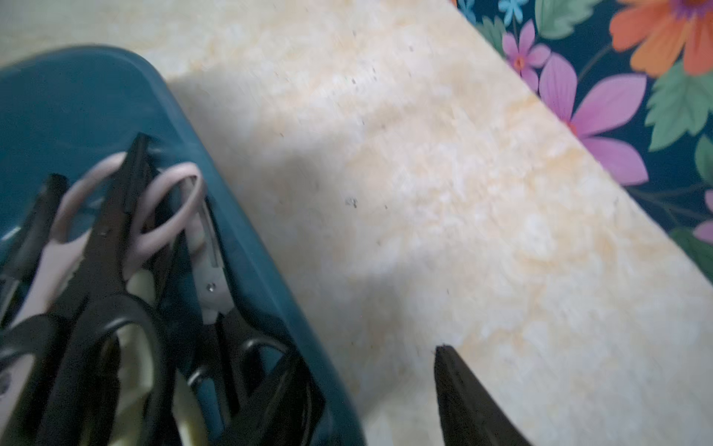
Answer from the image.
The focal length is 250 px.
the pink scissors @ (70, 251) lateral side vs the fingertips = left
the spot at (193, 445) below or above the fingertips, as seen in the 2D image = below
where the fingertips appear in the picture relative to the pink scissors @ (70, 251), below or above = below
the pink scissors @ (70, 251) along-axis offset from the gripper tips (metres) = 0.04
